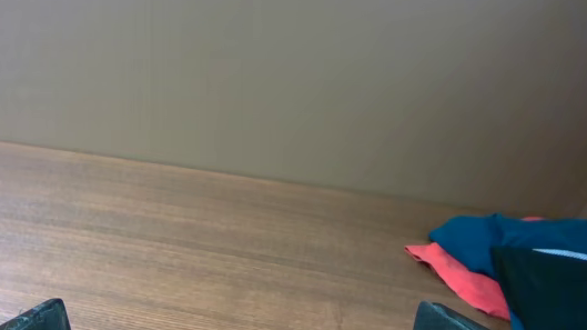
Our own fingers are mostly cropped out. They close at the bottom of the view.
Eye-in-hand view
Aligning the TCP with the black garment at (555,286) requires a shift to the right.
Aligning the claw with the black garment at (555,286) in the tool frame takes 307 millimeters right and 169 millimeters down.
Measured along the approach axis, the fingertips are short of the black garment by 216 millimeters.
